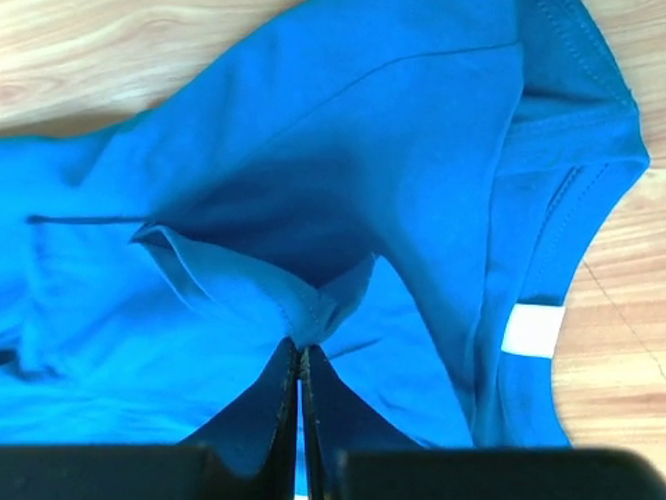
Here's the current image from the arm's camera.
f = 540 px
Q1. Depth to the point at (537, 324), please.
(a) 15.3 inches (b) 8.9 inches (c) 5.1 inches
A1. b

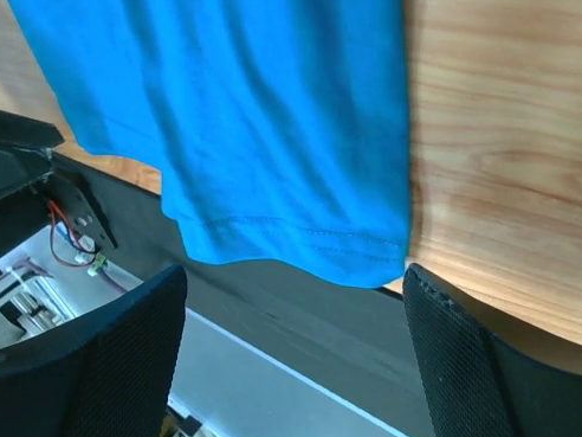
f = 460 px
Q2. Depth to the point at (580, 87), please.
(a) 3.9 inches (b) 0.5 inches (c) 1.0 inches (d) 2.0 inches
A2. a

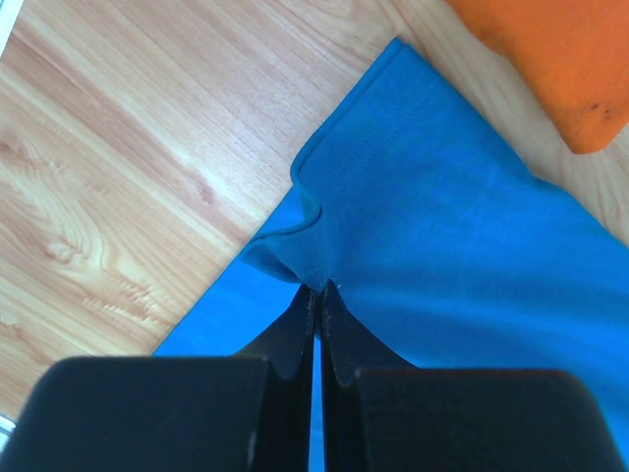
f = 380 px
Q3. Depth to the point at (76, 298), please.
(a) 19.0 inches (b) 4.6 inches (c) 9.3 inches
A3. c

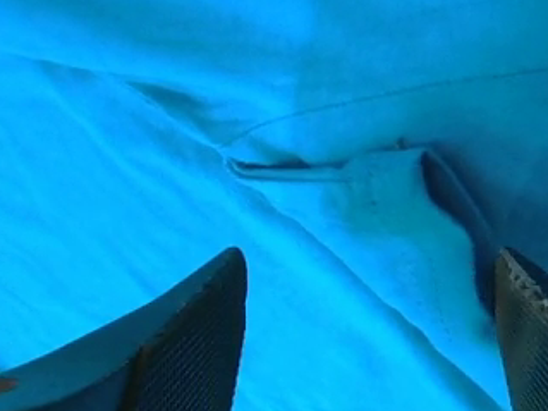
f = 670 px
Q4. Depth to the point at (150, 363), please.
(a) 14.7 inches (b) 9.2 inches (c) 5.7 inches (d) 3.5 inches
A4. d

